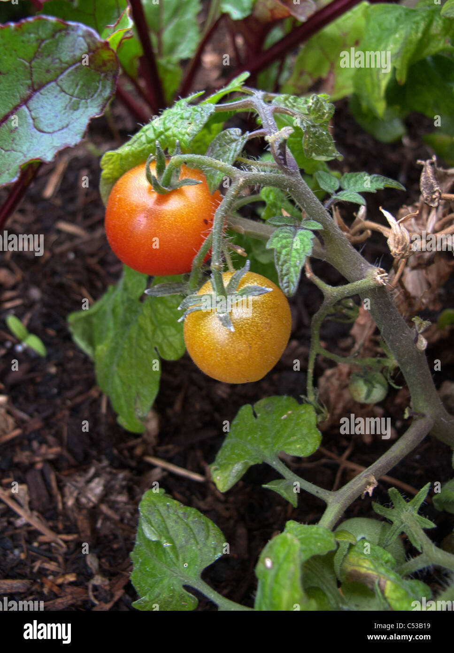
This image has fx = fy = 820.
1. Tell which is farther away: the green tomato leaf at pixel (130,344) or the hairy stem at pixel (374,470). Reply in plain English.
Comparing the green tomato leaf at pixel (130,344) with the hairy stem at pixel (374,470), the object at greater depth is the green tomato leaf.
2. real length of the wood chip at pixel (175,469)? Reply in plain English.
Taking its longest dimension, the wood chip at pixel (175,469) measures about 0.9 inches.
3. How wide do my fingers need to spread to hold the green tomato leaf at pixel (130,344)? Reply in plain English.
The span of the green tomato leaf at pixel (130,344) from edge to edge is 1.5 inches.
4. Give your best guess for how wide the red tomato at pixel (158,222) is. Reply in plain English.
The width of the red tomato at pixel (158,222) is 1.2 inches.
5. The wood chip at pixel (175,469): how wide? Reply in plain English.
Width-wise, the wood chip at pixel (175,469) comes in at 0.1 inches.
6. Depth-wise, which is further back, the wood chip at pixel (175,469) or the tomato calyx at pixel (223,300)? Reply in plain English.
Comparing how far the wood chip at pixel (175,469) and the tomato calyx at pixel (223,300) are from the camera, the farther is the wood chip.
